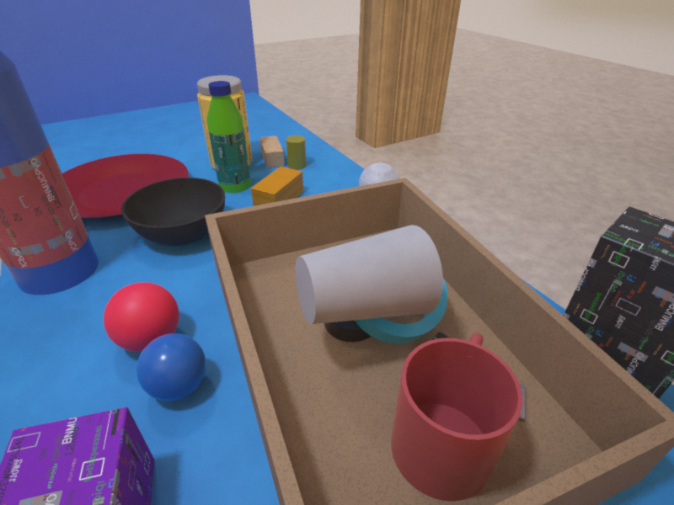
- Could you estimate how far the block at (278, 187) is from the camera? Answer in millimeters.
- About 610 mm
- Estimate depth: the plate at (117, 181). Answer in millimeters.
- About 688 mm
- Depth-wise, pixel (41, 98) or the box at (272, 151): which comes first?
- The box at (272, 151)
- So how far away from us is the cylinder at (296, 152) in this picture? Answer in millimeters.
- About 717 mm
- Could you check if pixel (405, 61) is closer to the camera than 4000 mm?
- Yes
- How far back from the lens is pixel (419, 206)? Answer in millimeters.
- About 516 mm
